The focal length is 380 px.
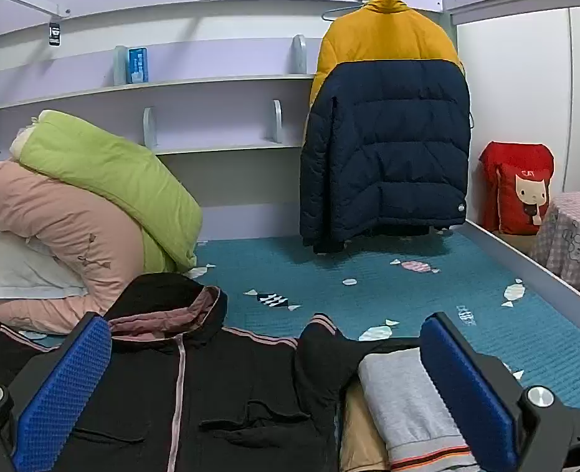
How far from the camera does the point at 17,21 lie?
3.440 feet

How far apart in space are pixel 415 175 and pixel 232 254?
709 mm

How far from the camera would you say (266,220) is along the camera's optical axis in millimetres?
1547

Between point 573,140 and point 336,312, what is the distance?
5.647 feet

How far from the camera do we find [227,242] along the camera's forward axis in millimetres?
1504

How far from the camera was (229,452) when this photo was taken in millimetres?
569

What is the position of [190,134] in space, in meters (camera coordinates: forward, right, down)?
(1.341, -0.363, -0.371)

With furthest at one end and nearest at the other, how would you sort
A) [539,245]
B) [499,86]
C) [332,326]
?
[499,86], [539,245], [332,326]

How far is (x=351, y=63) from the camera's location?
1.049m

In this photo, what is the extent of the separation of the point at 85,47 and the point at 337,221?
113.8cm

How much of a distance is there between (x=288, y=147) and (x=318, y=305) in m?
0.562

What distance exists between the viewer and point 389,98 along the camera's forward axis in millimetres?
1106

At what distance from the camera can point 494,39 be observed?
1.420 meters

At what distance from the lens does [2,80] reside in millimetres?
1138

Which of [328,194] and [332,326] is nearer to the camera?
[332,326]

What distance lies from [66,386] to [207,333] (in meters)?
0.827

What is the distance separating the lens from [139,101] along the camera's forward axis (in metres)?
1.264

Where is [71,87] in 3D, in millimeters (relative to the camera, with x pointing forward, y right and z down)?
(1207, -830, -560)

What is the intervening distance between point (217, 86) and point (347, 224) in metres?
0.674

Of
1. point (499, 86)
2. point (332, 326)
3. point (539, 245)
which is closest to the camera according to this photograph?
point (332, 326)

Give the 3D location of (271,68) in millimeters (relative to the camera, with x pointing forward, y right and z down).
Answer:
(1317, -62, -617)

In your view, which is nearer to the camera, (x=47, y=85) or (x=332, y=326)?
(x=332, y=326)
